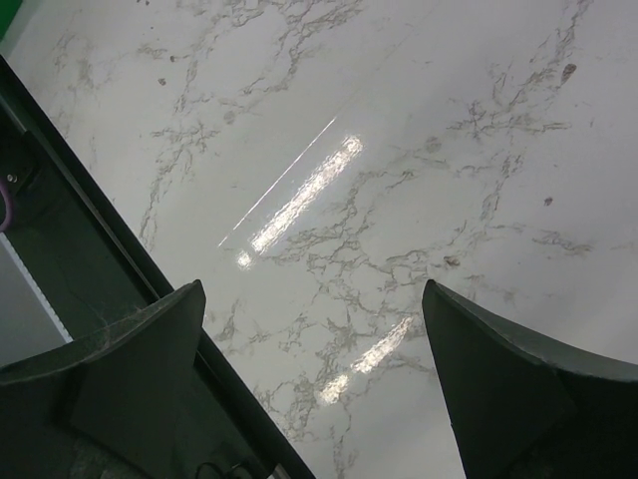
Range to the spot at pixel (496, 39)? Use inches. From where the picture was taken, the spot at pixel (496, 39) is about 11.8 inches away.
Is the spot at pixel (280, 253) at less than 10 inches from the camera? no
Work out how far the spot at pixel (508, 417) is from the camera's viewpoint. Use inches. The estimated depth of the spot at pixel (508, 417) from the camera is 3.3 inches.
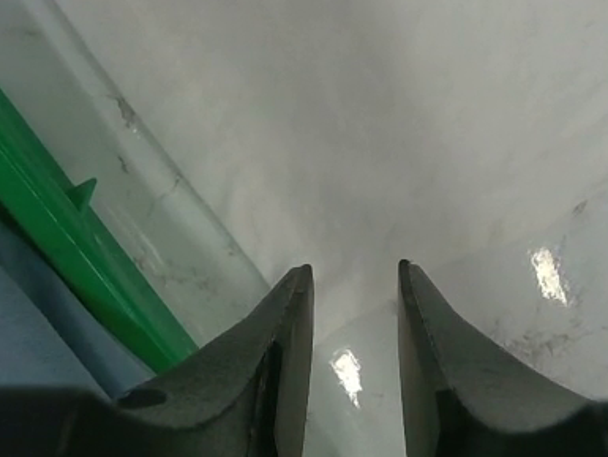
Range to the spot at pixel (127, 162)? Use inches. From where the picture was taken, the spot at pixel (127, 162) is about 9.4 inches away.
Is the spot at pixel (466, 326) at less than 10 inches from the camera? yes
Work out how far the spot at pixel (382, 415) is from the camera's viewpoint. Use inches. The estimated depth of the spot at pixel (382, 415) from the camera is 12.5 inches.
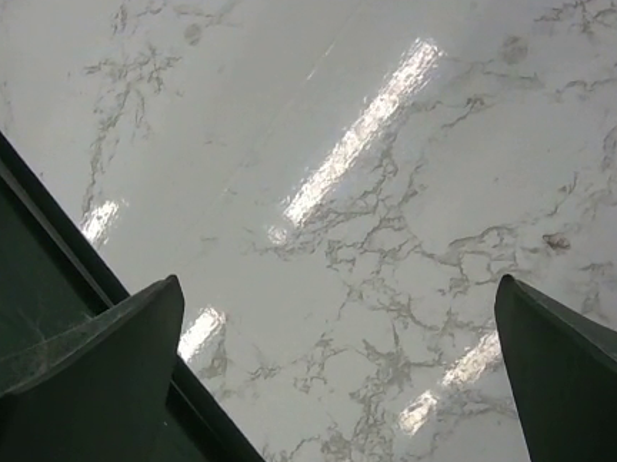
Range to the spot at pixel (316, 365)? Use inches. From where the picture was taken, the spot at pixel (316, 365) is about 13.3 inches away.
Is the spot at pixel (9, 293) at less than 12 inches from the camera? no
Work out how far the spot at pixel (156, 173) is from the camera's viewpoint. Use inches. The estimated depth of the spot at pixel (156, 173) from the camera is 14.8 inches.
